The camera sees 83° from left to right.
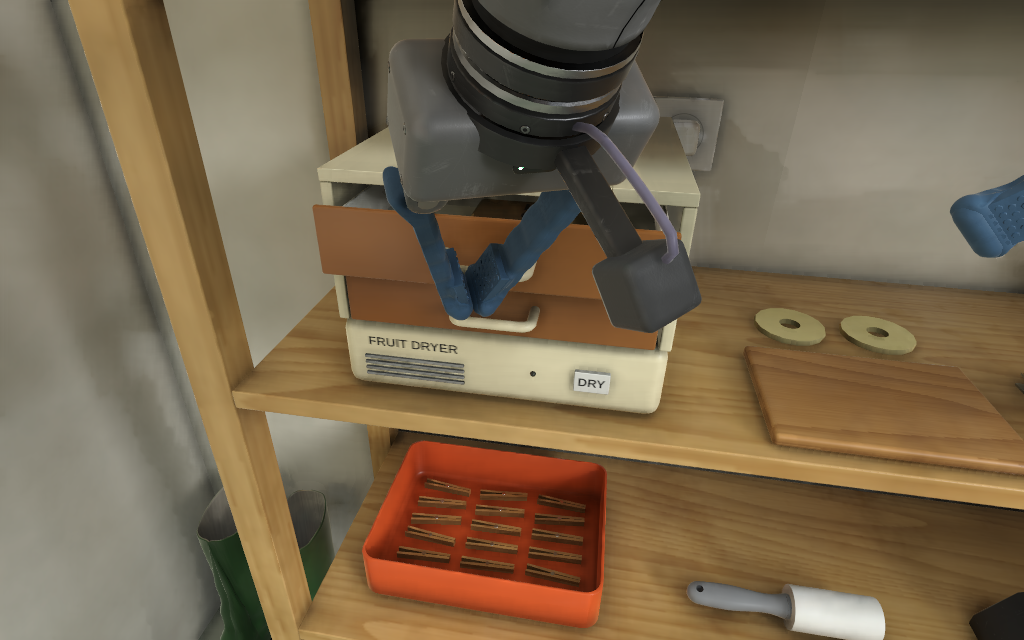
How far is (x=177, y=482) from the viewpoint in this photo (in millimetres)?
1082

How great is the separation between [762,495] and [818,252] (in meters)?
0.394

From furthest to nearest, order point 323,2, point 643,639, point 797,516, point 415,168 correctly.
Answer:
point 797,516 > point 643,639 > point 323,2 > point 415,168

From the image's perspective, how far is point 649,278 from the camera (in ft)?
0.577

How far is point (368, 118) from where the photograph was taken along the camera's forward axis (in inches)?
29.79

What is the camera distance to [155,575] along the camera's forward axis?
104.9 centimetres

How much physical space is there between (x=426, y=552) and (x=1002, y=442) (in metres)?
0.640

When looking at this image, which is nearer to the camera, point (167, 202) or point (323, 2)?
point (167, 202)

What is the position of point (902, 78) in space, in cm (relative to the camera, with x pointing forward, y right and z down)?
(63.6, 43.0, -26.6)

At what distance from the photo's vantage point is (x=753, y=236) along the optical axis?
74.9cm

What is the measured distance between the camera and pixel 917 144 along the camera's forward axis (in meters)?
0.665

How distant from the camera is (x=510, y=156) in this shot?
0.204 metres

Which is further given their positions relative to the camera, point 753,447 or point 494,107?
point 753,447

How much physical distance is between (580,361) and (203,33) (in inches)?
25.88

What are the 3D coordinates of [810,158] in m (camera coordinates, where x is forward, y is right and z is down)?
(0.691, 0.358, -0.194)

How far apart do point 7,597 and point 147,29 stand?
2.657 feet

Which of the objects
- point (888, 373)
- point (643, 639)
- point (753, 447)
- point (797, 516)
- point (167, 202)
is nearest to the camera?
point (167, 202)

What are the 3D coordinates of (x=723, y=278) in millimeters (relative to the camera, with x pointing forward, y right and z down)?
(744, 273, -54)

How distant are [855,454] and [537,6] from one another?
0.450 meters

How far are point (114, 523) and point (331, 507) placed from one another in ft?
1.185

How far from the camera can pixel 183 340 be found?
19.68 inches

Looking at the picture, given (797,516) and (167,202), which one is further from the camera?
(797,516)

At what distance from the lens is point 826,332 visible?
2.068 feet
